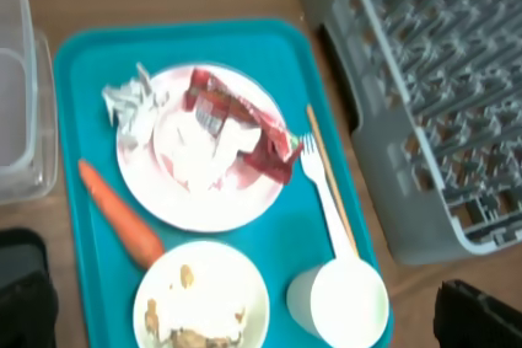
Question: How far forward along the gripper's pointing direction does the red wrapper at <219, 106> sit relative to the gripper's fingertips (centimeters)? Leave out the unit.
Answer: 30.8

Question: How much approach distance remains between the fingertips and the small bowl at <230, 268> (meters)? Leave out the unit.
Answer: 0.228

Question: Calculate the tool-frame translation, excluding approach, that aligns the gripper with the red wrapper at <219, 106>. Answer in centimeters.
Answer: left: 2.7 / down: 6.2

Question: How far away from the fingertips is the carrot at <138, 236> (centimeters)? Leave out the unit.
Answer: 29.8

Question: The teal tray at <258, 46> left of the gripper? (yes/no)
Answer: no

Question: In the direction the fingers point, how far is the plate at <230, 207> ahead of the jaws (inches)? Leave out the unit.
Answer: 10.8

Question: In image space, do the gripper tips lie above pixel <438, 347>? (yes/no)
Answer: yes

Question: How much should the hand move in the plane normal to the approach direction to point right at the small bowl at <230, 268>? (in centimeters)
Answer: left: 1.6 / down: 20.0

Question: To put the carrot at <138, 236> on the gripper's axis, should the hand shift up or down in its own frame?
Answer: down

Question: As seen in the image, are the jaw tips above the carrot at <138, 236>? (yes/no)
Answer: no

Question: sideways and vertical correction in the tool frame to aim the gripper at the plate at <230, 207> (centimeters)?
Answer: left: 1.7 / down: 16.0

